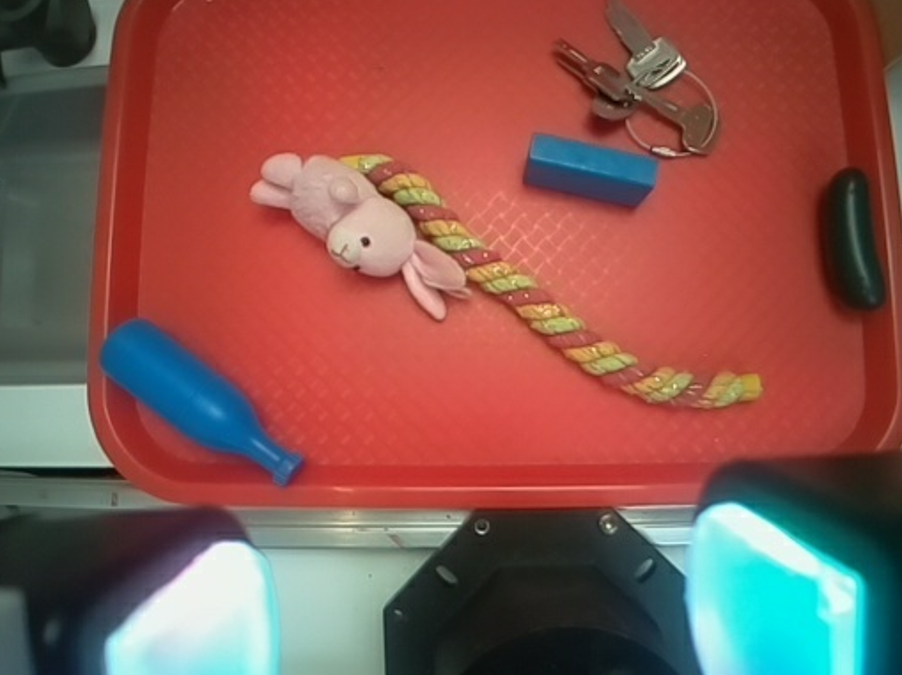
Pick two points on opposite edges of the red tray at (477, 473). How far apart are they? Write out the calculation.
Actual size ≈ 40.2 cm
Edge pixels: (98, 217), (899, 217)
Size in pixels = 899 - 98 = 801 px
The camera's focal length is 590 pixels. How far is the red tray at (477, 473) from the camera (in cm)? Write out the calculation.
Depth = focal length × actual size / size in pixels = 590 × 40.2 / 801 = 29.6 cm
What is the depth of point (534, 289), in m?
0.278
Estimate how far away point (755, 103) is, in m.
0.301
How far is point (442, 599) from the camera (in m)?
0.261
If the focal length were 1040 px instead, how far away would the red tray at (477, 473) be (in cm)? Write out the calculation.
Depth = focal length × actual size / size in pixels = 1040 × 40.2 / 801 = 52.2 cm
